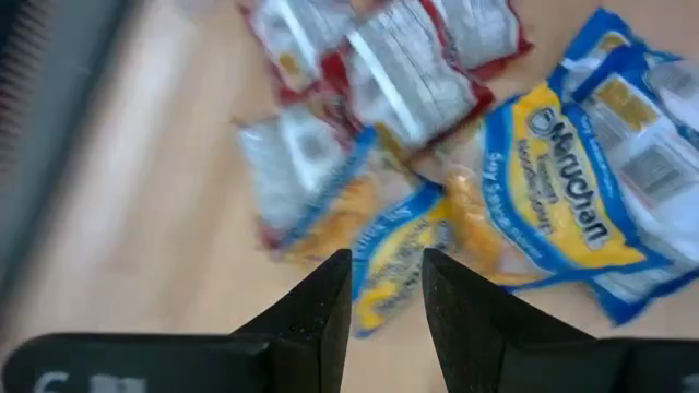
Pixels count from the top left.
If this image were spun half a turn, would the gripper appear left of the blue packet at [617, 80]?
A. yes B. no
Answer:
B
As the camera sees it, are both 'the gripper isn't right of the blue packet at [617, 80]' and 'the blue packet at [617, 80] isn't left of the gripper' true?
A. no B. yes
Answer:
B
